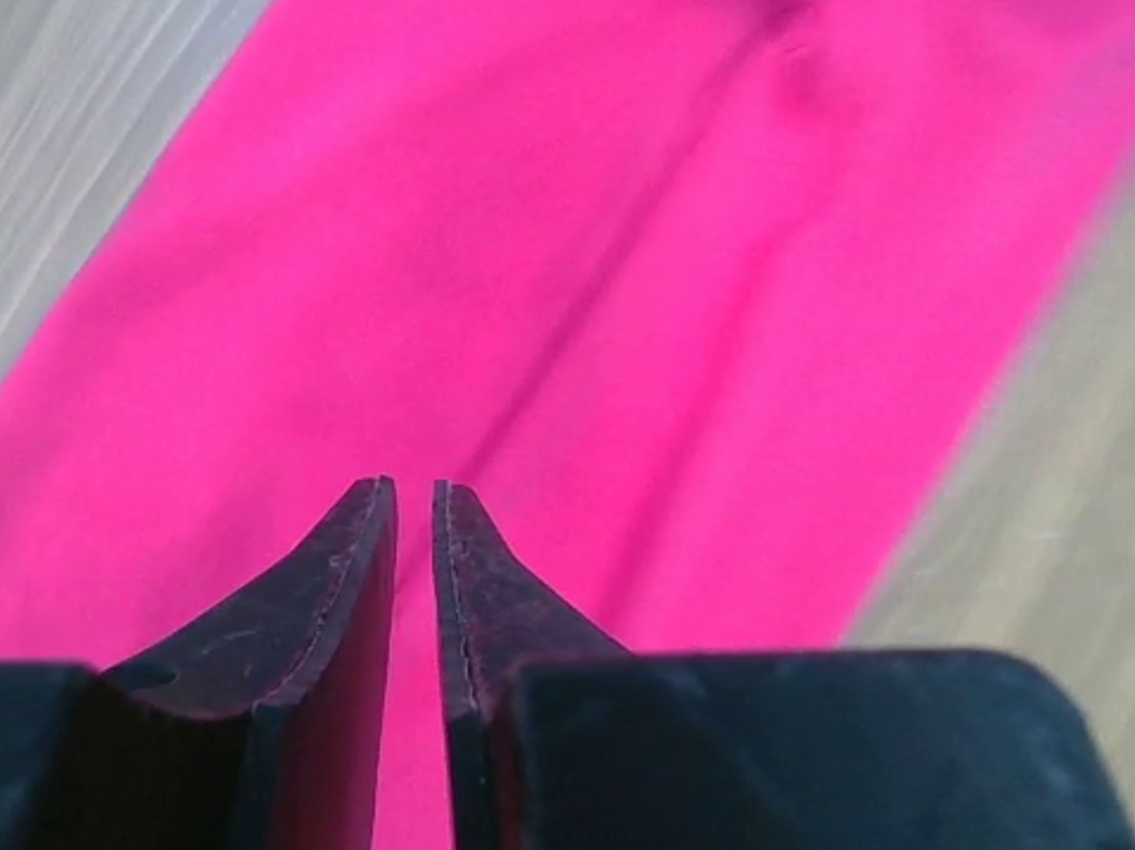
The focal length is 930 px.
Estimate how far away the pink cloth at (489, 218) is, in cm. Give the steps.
True size ≈ 20.7 cm
Edges: (236, 62), (926, 489)
Size in the image = sqrt((926 - 236)^2 + (489 - 62)^2) = 811 px
Depth = focal length * true size / size in the image = 930 * 20.7 / 811 = 23.7 cm
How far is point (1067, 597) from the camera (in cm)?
25.4
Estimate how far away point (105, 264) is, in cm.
21.7
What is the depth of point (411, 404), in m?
0.224
